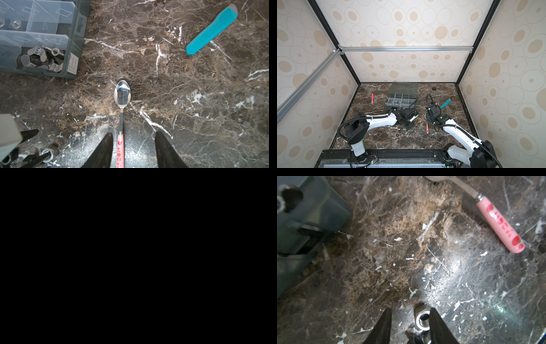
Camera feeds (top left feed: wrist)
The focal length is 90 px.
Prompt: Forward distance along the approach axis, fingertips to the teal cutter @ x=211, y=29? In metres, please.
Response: about 0.179m

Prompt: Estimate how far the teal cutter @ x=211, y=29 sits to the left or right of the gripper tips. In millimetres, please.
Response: right 176mm

